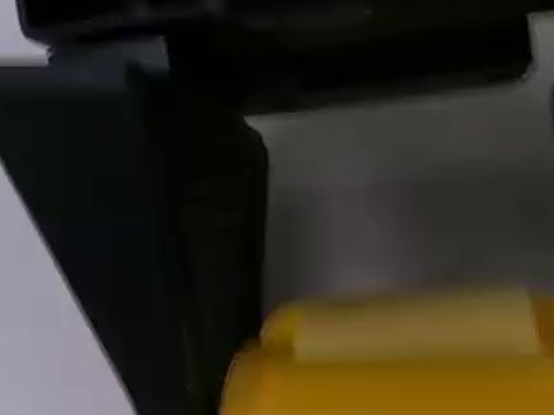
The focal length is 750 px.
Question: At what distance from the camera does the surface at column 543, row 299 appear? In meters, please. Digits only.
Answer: 0.095

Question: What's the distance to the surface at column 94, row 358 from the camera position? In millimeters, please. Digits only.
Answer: 148

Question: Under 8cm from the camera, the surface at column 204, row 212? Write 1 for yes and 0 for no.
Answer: 0

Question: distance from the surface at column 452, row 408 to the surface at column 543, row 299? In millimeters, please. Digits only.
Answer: 25

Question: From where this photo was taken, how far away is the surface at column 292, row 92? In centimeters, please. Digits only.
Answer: 12.1

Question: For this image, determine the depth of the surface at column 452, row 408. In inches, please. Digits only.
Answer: 3.1

